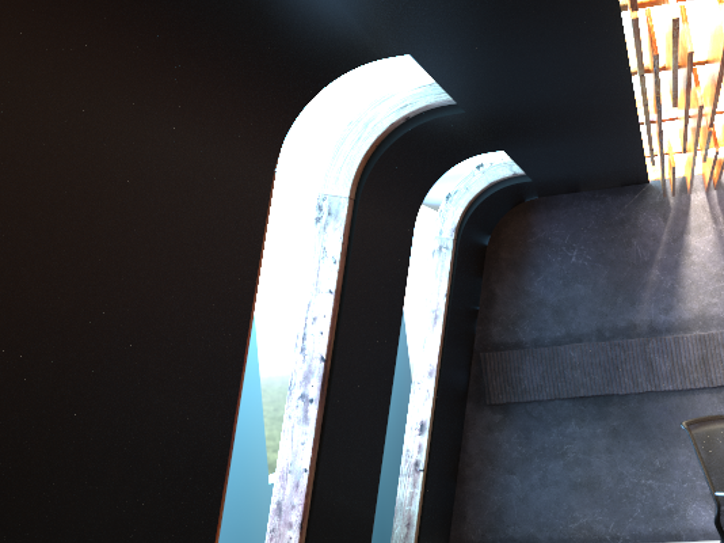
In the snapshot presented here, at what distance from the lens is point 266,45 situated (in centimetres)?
429

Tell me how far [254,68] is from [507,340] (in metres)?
7.13

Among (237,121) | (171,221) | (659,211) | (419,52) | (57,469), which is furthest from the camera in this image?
(659,211)

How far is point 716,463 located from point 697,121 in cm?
247

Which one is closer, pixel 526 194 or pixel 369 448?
pixel 369 448

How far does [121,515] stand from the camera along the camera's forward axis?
4147 millimetres

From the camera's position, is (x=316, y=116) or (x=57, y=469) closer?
(x=57, y=469)

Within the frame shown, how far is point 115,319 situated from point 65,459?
0.45 metres

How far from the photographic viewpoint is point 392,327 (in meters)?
7.80

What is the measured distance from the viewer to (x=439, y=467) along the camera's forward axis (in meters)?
10.2

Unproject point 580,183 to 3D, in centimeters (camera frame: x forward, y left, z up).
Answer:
(1031, -185, 75)

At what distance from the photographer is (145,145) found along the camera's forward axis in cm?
384

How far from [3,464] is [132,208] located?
909mm

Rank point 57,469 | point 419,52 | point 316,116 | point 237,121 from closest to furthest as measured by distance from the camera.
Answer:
1. point 57,469
2. point 237,121
3. point 419,52
4. point 316,116

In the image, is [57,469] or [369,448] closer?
[57,469]

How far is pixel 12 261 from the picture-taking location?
3.17 metres

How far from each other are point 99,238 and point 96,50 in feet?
1.97

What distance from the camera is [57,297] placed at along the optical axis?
136 inches

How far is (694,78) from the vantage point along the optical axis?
6337 millimetres

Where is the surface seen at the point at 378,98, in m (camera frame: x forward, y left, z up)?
(6.43, -0.10, 0.93)

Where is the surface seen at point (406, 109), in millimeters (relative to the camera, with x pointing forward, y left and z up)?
(6394, -241, 865)

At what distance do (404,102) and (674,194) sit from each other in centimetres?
486

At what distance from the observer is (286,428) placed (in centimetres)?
649
